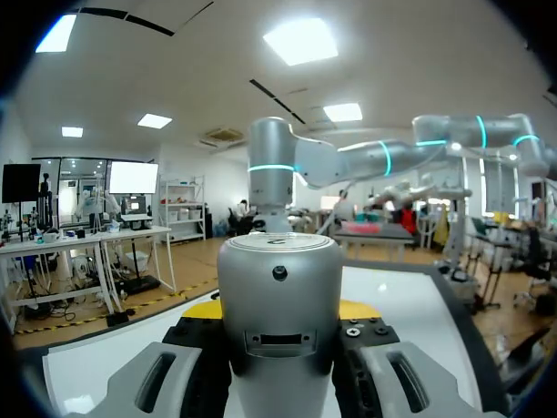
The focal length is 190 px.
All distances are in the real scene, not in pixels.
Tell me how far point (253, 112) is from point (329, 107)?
1340 mm

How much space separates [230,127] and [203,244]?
2793mm

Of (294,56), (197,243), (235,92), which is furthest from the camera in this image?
(197,243)

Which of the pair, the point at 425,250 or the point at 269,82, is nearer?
the point at 269,82

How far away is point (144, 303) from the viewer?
4.767 ft

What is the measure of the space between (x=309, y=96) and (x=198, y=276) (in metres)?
3.101

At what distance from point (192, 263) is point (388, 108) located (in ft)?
13.919

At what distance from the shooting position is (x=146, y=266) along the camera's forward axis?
2.281 meters

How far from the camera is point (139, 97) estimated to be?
6.644 ft

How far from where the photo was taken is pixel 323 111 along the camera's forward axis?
10.033ft

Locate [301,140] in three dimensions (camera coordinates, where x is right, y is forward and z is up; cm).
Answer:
(5.2, 42.1, 15.7)

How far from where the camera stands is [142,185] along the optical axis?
71.98 inches

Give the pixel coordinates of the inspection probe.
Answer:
(278, 275)

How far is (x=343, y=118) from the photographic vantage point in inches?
123.80

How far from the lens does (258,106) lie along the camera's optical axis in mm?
2914

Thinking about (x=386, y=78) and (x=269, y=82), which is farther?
(x=269, y=82)

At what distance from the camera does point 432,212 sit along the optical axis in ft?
12.695

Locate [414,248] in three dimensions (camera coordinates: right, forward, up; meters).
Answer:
(3.204, 3.662, -0.891)
